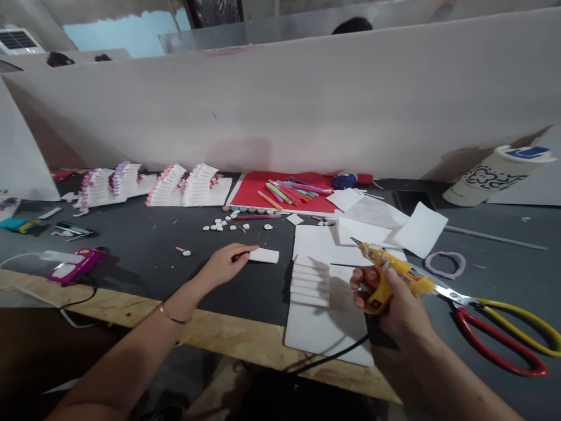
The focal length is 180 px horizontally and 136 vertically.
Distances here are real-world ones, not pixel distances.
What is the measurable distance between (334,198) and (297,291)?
0.353 metres

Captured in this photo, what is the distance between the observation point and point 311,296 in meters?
0.333

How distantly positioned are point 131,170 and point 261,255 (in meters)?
0.639

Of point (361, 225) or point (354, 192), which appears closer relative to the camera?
point (361, 225)

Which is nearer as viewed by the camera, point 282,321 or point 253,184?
point 282,321

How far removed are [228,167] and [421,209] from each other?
0.581m

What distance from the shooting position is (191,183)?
558 millimetres

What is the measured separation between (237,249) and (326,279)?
0.618 feet

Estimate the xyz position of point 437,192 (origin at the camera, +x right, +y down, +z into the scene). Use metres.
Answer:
(0.447, -0.069, 0.598)

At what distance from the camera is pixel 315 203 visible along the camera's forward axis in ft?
1.787

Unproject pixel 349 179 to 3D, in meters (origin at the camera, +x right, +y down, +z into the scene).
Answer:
(0.194, -0.118, 0.565)

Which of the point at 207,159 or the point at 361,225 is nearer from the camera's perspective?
the point at 361,225

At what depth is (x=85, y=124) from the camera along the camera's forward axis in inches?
22.30

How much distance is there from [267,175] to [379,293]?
1.708 feet

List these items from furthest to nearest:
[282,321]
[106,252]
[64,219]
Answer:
[64,219], [106,252], [282,321]

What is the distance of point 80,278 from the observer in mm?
343

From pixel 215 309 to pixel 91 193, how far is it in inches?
25.67

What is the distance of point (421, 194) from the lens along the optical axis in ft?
1.913

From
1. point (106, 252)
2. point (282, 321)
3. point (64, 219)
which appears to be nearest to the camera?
point (282, 321)

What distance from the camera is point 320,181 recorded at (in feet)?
2.021

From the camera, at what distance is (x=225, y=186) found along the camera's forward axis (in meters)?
0.601

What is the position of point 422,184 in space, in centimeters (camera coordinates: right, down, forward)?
(43.3, -10.7, 63.2)

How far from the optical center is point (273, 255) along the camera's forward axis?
40.6 cm
